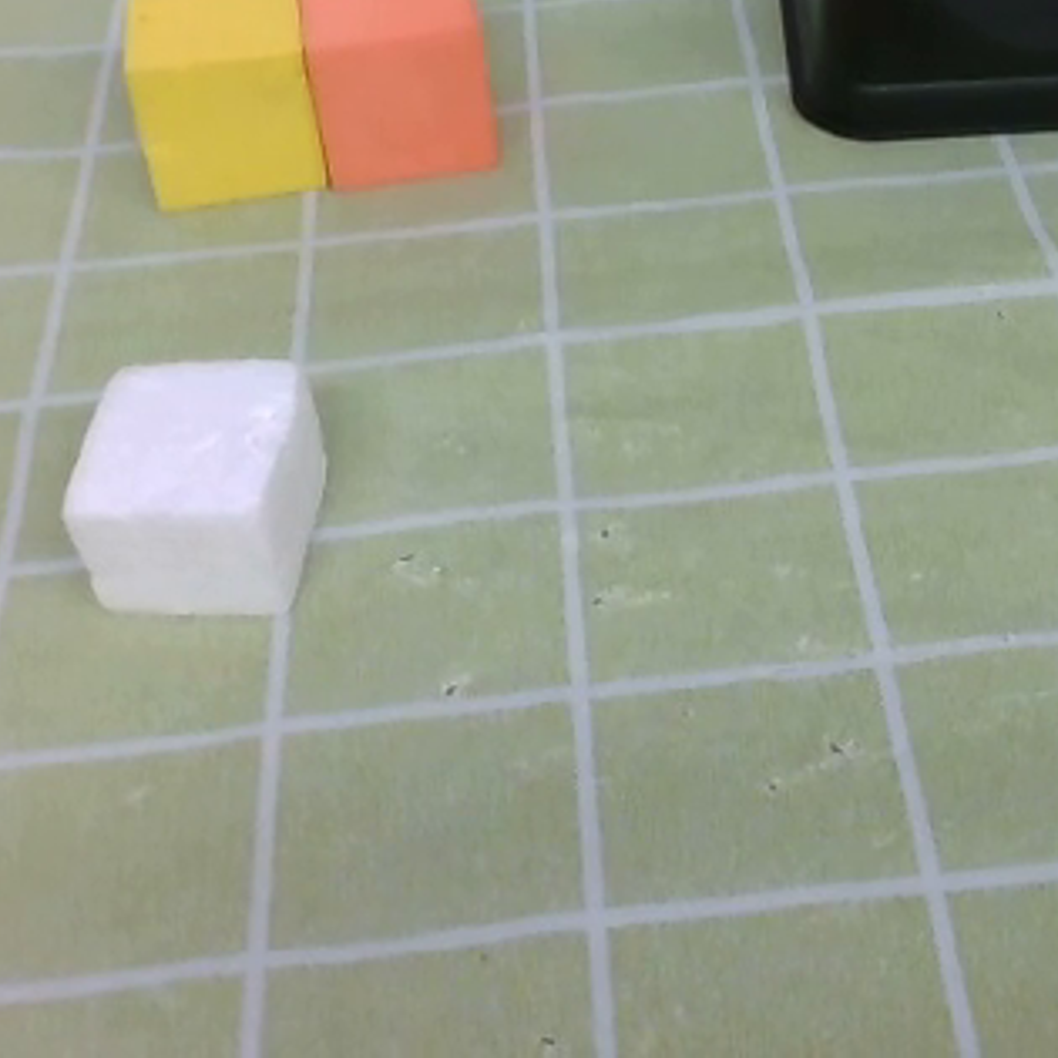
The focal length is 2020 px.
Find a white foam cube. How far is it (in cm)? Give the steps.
Location: (196, 492)
Edges: (65, 488), (324, 488)
Size in the image = 324 − 65 = 259 px
Actual size ≈ 4.4 cm
Depth = focal length × actual size / size in the image = 2020 × 4.4 / 259 = 34.3 cm
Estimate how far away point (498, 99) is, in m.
0.474
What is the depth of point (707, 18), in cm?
49.6
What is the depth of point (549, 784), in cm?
31.9
